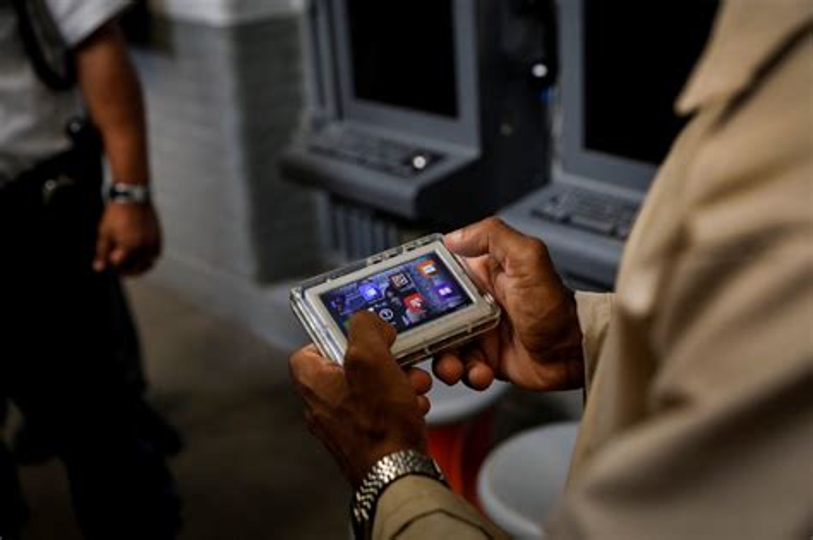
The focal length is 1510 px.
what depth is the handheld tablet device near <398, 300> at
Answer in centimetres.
100 cm
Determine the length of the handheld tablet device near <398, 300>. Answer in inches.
5 in
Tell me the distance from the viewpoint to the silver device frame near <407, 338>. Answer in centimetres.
97 cm
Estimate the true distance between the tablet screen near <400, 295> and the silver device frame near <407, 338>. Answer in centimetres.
4 cm
